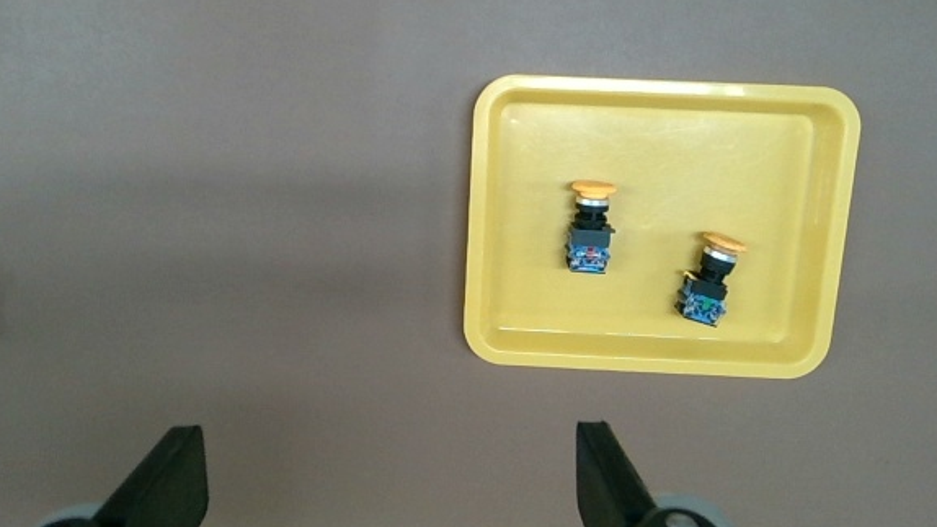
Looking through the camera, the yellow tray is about 0.575 m away.
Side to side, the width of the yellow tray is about 0.336 m.
